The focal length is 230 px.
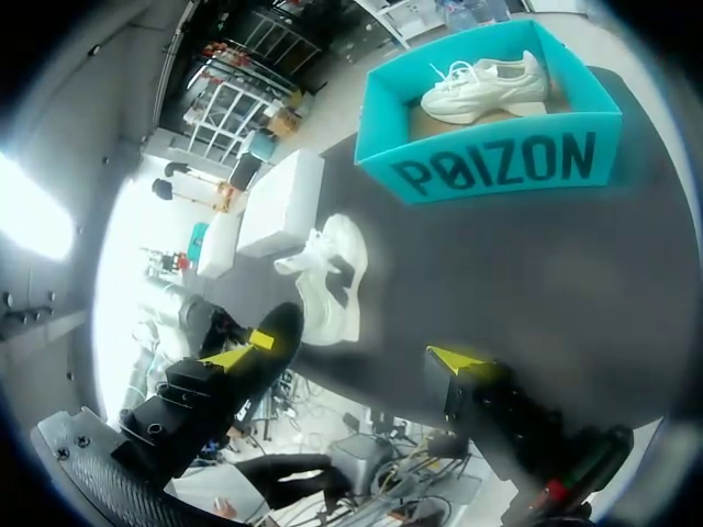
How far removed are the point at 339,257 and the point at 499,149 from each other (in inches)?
13.75

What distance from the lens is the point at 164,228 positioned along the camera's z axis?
331.7cm

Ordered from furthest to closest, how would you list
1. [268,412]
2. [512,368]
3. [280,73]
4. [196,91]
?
[196,91] > [280,73] > [268,412] > [512,368]

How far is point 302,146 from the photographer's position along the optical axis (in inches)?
102.95

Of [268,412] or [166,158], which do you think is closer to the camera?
[268,412]

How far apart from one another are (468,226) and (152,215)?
4.775m

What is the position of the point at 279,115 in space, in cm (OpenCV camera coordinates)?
(-91.8, -210.6, 269.9)

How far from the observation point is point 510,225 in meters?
0.292

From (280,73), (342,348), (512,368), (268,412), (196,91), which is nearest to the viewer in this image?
(512,368)

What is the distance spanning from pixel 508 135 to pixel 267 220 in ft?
2.124

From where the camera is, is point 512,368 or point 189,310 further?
point 189,310

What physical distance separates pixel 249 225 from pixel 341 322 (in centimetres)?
54.9

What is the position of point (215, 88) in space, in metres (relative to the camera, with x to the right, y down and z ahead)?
(-2.338, -3.207, 2.803)

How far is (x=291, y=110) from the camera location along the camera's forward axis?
279.8 centimetres

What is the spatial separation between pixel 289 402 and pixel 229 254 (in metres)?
1.391

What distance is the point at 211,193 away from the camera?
4.013m

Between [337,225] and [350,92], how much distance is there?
2.549 metres

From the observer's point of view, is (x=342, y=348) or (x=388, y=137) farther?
(x=342, y=348)

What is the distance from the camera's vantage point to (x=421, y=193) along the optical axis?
1.259 ft

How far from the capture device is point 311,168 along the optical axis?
26.16 inches

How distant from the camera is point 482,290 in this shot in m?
0.309

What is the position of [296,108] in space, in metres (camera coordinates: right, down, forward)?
(-0.701, -2.267, 2.750)

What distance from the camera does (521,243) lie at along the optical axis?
0.275m
